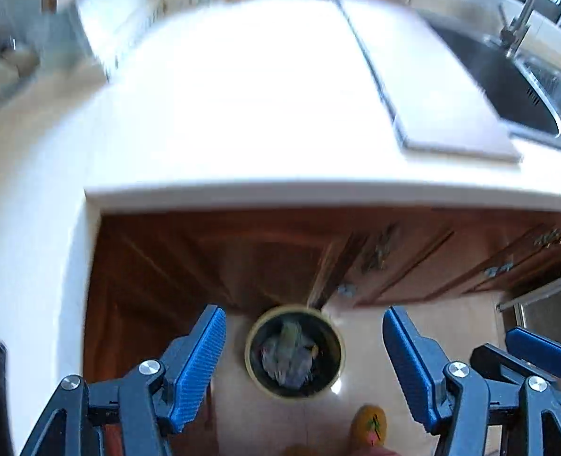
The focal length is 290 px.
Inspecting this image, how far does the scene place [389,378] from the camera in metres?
0.816

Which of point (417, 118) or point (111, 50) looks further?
point (111, 50)

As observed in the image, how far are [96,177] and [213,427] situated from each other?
80.9cm

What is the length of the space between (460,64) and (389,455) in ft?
2.915

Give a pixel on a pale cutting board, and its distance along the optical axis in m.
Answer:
[434, 97], 0.277 m

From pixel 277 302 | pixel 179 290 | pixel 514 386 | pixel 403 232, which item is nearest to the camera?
pixel 514 386

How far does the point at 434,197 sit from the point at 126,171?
28.9 centimetres

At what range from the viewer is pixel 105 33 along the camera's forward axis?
0.285 m

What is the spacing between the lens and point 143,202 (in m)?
0.247

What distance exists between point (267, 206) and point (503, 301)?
1.153 meters

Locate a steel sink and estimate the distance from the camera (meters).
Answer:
[514, 77], 0.442 meters

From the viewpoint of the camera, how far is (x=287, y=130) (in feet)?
0.830

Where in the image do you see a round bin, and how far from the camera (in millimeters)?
(250, 358), 651 millimeters

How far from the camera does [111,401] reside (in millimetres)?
65

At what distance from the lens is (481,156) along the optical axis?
24.5 cm

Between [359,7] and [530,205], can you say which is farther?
[359,7]

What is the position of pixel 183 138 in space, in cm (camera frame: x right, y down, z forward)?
(-9.1, -8.3, 25.1)

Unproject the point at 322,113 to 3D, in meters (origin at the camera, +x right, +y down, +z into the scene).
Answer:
(0.039, -0.112, 0.265)

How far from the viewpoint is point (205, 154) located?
24.2cm

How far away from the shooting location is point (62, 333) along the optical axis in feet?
0.583

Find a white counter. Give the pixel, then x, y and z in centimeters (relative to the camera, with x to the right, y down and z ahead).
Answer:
(254, 105), at (-2.7, -12.0, 26.9)
